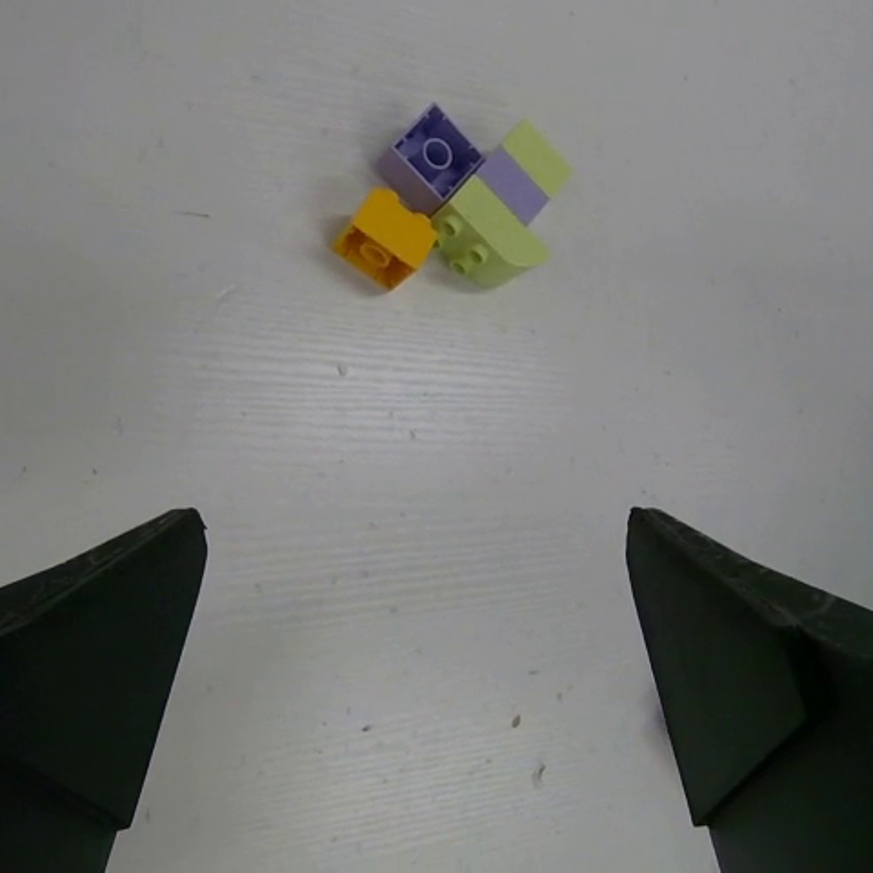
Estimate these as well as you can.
Input: Is the width of the pale green lego located at (x=488, y=246) over 2.3 centimeters? (yes/no)
Output: yes
Input: Is the yellow lego located at (x=386, y=240) narrow enough for the fingers, given they open to 6.6 centimeters? (yes/no)
Output: yes
Input: Camera directions only: what left/right, up/down and forward/back move takes the purple lego located at (x=430, y=162) to the pale green lego located at (x=488, y=246)?
Output: right: 2.4 centimeters, down: 3.5 centimeters, forward: 0.0 centimeters
